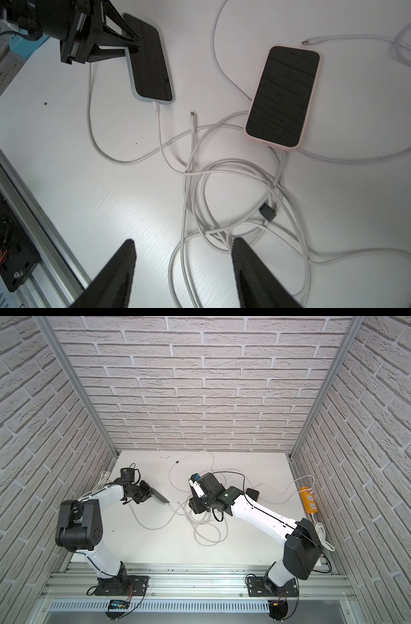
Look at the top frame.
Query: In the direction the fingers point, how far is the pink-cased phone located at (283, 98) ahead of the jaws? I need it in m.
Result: Close to 0.201 metres.
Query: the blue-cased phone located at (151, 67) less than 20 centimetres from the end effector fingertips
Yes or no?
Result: No.
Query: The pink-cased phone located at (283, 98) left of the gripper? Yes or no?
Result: No.
